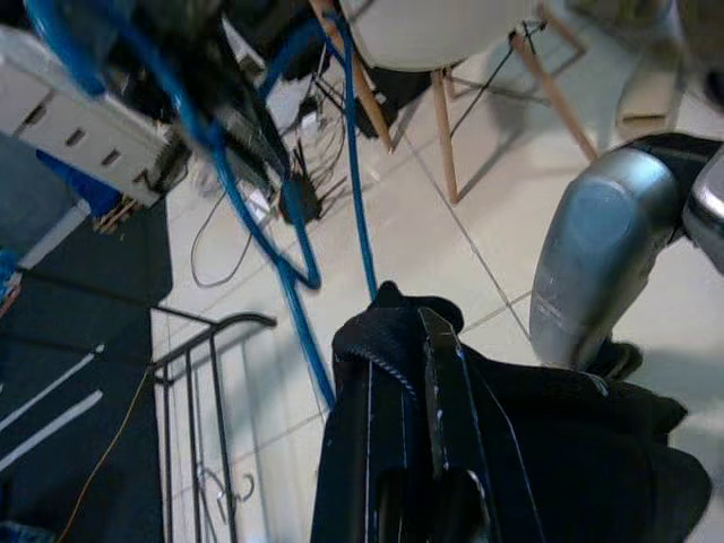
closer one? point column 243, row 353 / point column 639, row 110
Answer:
Point column 639, row 110.
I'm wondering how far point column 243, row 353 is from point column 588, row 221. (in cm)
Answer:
111.7 centimeters.
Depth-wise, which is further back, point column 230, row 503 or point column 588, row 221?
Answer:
Point column 230, row 503.
